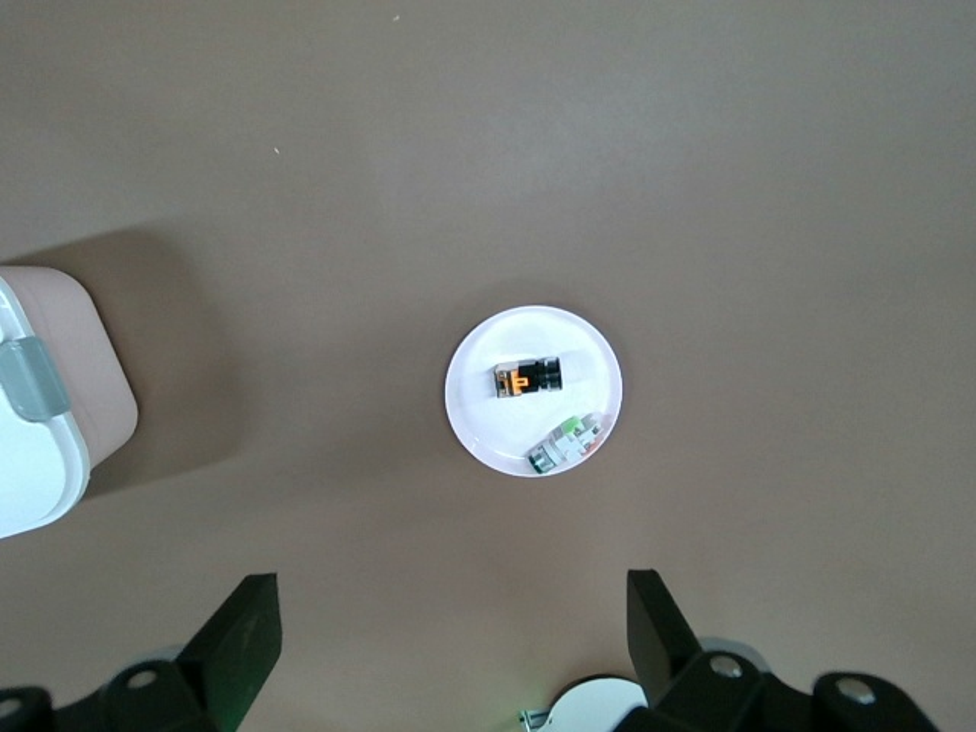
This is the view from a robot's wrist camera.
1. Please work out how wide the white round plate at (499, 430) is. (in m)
That'd be about 0.185 meters.
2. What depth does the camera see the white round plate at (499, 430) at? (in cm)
The depth is 64.0 centimeters.
